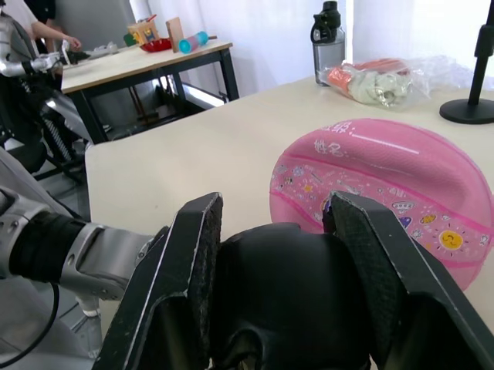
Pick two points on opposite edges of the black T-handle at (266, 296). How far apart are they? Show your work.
Actual size ≈ 3.4 cm
Edges: (214, 296), (363, 296)
Size in pixels = 363 − 214 = 149 px
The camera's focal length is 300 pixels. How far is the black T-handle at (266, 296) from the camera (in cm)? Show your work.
Depth = focal length × actual size / size in pixels = 300 × 3.4 / 149 = 6.8 cm
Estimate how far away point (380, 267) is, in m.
0.061
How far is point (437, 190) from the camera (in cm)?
19.4
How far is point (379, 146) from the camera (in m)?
0.224
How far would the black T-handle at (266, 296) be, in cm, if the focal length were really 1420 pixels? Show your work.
Depth = focal length × actual size / size in pixels = 1420 × 3.4 / 149 = 32.4 cm
